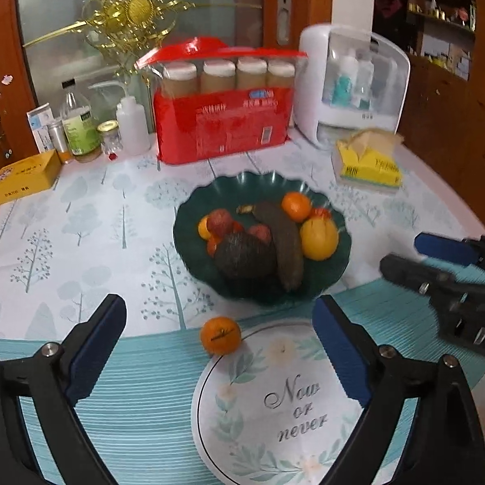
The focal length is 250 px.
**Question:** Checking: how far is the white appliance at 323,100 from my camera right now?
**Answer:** Roughly 17.3 inches.

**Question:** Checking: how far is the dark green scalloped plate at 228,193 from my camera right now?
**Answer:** Roughly 15.6 inches.

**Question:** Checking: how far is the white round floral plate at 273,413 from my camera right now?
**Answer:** Roughly 7.5 inches.

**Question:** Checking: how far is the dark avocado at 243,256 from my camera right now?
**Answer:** Roughly 10.2 inches.

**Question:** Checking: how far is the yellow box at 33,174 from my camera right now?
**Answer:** Roughly 16.5 inches.

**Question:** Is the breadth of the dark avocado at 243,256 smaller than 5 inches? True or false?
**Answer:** True.

